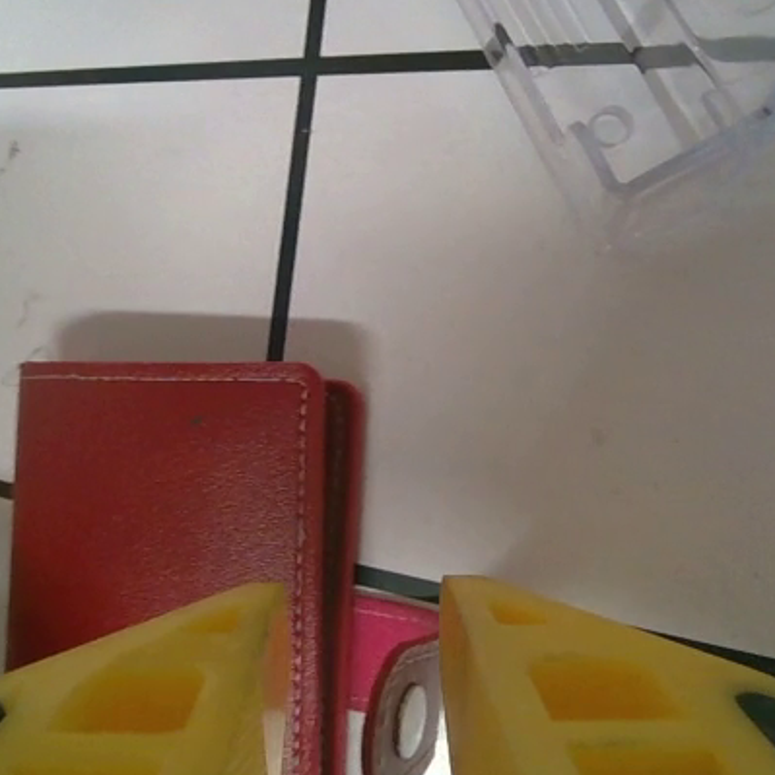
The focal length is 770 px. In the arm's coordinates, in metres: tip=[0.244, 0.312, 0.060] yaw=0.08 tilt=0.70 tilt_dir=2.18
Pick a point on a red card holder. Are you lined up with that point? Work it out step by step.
Red card holder: pixel (179, 484)
Going straight down, the gripper lands at: (469, 557)
Gap right in the image ≈ -0.050 m
Gap up in the image ≈ 0.014 m
Image right, in the arm's axes = (cos(yaw), sin(yaw)) = (cos(0.08), sin(0.08)) = (0.997, 0.080)
Image up, in the arm's axes = (-sin(yaw), cos(yaw)) = (-0.080, 0.997)
Move = gap right × image right + gap up × image up = -0.050 × (0.997, 0.080) + 0.014 × (-0.080, 0.997) = (-0.051, 0.010) m
Target = tip + move = (0.244, 0.312) + (-0.051, 0.010) = (0.193, 0.322) m
Length of the move = √((-0.051)² + 0.010²) = 0.052 m
Lined up (within 0.02 m)? 0.052 ≥ 0.02, so no
